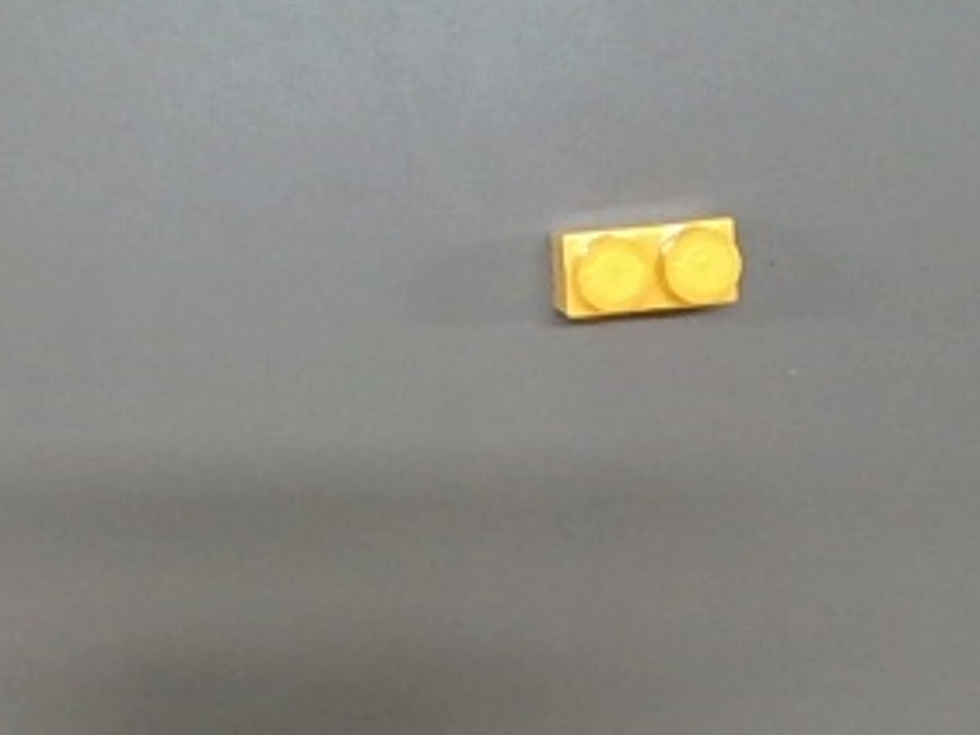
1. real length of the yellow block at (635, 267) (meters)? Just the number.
0.065
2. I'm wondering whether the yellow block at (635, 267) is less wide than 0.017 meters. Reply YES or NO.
NO
